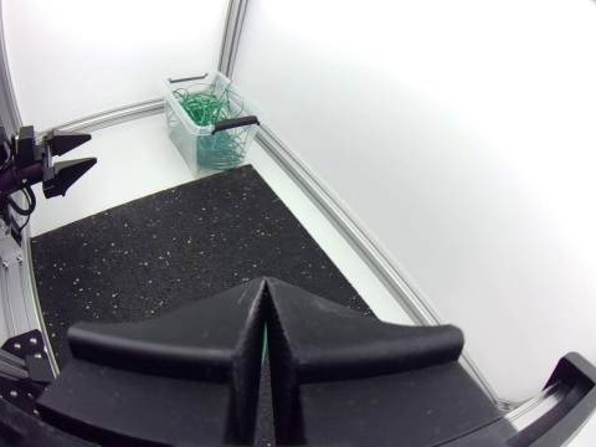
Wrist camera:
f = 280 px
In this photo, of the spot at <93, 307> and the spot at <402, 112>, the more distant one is the spot at <402, 112>.
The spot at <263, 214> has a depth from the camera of 64 cm.
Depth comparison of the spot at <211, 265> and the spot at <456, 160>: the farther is the spot at <211, 265>.
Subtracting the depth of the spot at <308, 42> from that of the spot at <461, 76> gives -21 cm.
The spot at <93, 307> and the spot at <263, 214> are 42 cm apart.
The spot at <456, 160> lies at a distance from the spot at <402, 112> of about 14 cm.
